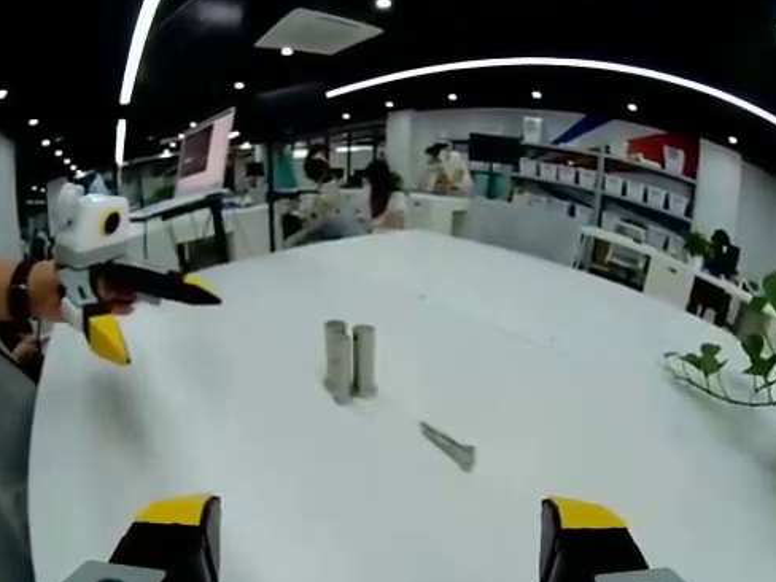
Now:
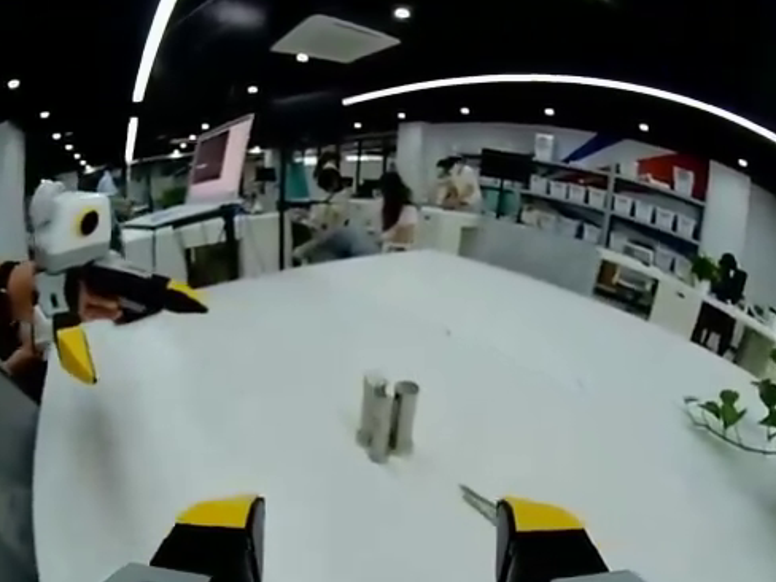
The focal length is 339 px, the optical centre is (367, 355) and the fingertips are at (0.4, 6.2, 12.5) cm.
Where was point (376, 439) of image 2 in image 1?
[340, 382]
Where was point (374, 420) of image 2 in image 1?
[337, 363]
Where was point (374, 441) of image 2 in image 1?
[338, 384]
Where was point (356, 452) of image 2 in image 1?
[326, 398]
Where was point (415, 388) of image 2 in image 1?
[372, 328]
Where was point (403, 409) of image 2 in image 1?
[362, 349]
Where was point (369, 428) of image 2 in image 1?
[334, 373]
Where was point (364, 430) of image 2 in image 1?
[330, 375]
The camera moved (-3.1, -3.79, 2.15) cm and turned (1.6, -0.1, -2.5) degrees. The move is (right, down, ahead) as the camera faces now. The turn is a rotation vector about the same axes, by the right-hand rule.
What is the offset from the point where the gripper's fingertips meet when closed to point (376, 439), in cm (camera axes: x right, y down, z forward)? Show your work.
Same point in image 1: (340, 382)
Lens distortion: small
Without the rotation = (340, 382) rotated by (-1.6, 0.1, 2.5) degrees = (339, 390)
Parallax in y = 390 − 439 = -49 px
Pixels from centre = 390 − 355 = 35 px
Depth = (focal length × move down − pixels from centre × move ahead) / parallax = (339 × (-3.79) − 35 × 2.15) / (-49) = (-1284.81 − 75.25) / (-49) = -1360.06 / (-49) = 27.8 cm
Right of the camera ≈ 0.7 cm
Down from the camera ≈ 7.1 cm
Offset = (right, down, depth) − fingertips = (0.7, 7.1, 27.8) − (0.4, 6.2, 12.5) = (0.3, 0.9, 15.3) cm
If I closed now, would that point be between the fingertips? no
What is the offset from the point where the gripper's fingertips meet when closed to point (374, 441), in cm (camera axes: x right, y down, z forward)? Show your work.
Same point in image 1: (338, 384)
Lens distortion: small
Without the rotation = (338, 384) rotated by (-1.6, 0.1, 2.5) degrees = (337, 392)
Parallax in y = 392 − 441 = -49 px
Pixels from centre = 392 − 355 = 37 px
Depth = (focal length × move down − pixels from centre × move ahead) / parallax = (339 × (-3.79) − 37 × 2.15) / (-49) = (-1284.81 − 79.55) / (-49) = -1364.36 / (-49) = 27.8 cm
Right of the camera = (x − centre x) × depth / focal length = (374 − 367) × 27.8 / 339 = 0.6 cm
Down from the camera = (y − centre y) × depth / focal length = (441 − 355) × 27.8 / 339 = 7.1 cm
Offset = (right, down, depth) − fingertips = (0.6, 7.1, 27.8) − (0.4, 6.2, 12.5) = (0.2, 0.9, 15.3) cm
If I closed now, would that point be between the fingertips? no
